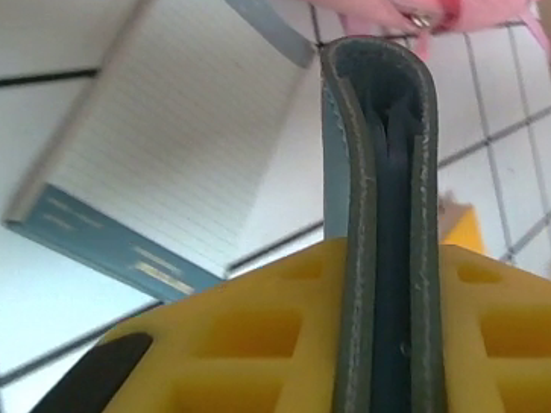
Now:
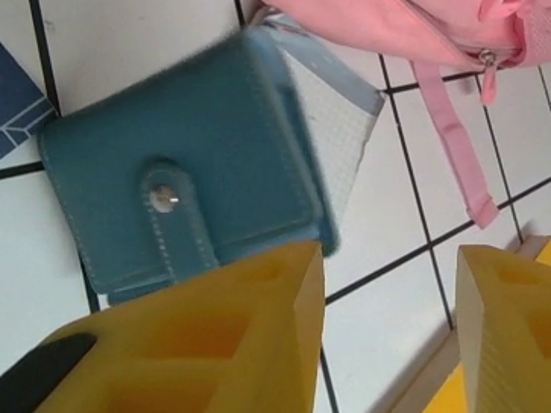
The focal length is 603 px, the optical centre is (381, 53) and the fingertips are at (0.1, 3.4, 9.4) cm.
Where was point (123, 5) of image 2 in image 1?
out of view
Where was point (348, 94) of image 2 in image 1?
[276, 43]
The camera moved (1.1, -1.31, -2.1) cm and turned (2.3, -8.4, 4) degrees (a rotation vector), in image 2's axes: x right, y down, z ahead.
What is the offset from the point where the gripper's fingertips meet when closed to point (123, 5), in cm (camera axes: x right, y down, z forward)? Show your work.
Same point in image 1: out of view, so can't triangulate
Depth by eye ≈ 27.4 cm
Right of the camera = (x − centre x) × depth / focal length = (123 − 381) × 27.4 / 603 = -11.7 cm
Down from the camera = (y − centre y) × depth / focal length = (5 − 53) × 27.4 / 603 = -2.2 cm
Offset = (right, down, depth) − fingertips = (-11.7, -2.2, 27.4) − (0.1, 3.4, 9.4) = (-11.8, -5.6, 18.0) cm
Between the fingers? no
